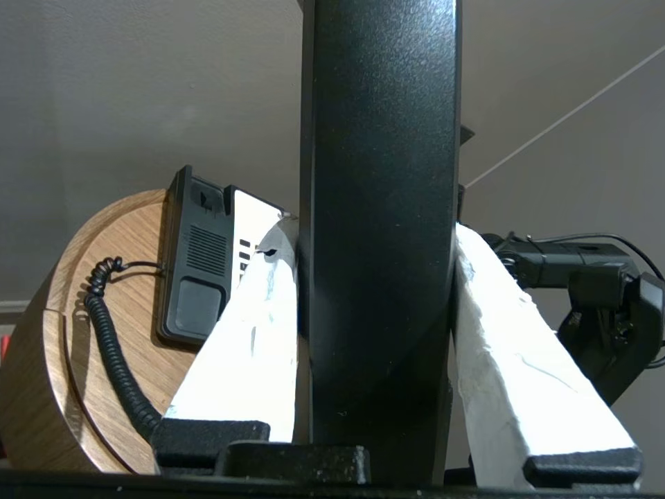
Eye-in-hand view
I need the actual distance from the phone handset at (377, 172) to the spot at pixel (521, 154), not the on-screen one. (Unit: meters) Round it.

approx. 1.06 m

I need the actual distance from the spot at pixel (350, 263) to the spot at pixel (82, 274), not the on-screen one. (Unit: meters) Round it.

approx. 0.42 m

I need the actual distance from the spot at pixel (228, 275) to the spot at pixel (241, 197), not the on-screen one. (Unit: meters) Round it.

approx. 0.11 m

I need the actual distance from the spot at pixel (56, 327) to the spot at pixel (170, 253), not the on-screen one. (Unit: meters) Round it.

approx. 0.13 m

What is the depth value of the phone handset at (377, 172) (meters)? Round it.

approx. 0.09 m

Is the spot at pixel (82, 274) farther from the camera than the spot at pixel (228, 275), or is it the other way around?

the spot at pixel (228, 275)

